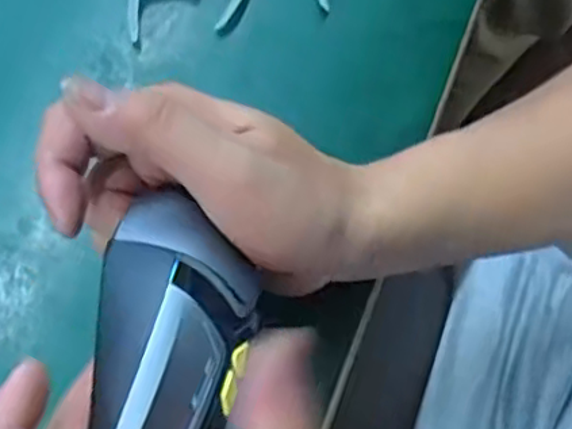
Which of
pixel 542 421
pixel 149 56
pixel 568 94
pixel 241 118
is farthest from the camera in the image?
pixel 542 421

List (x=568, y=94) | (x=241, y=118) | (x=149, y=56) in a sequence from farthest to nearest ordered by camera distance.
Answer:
(x=149, y=56)
(x=568, y=94)
(x=241, y=118)

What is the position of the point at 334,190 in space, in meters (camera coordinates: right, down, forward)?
(0.018, -0.009, 0.285)

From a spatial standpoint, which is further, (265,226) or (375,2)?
(375,2)

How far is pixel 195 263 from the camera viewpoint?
26.1cm

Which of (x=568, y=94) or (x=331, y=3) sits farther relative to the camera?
(x=331, y=3)

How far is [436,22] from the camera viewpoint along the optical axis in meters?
0.412

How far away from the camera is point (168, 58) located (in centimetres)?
38.5

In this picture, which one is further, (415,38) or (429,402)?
(429,402)

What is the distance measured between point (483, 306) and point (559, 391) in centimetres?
6.5

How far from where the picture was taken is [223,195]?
0.258m

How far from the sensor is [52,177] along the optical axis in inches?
10.16

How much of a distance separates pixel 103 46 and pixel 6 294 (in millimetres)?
131

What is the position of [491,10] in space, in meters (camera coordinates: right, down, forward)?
(0.180, -0.179, 0.674)

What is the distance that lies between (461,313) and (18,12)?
12.15 inches

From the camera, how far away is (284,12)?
1.303 ft

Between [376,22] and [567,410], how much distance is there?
239 mm

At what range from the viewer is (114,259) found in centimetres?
26.6

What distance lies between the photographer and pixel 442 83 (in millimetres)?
411

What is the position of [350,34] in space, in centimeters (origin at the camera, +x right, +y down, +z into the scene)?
(3.4, -9.4, 40.3)

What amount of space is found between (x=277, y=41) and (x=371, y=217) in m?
0.140

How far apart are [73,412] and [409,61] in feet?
0.825

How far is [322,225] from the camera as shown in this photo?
0.906 ft
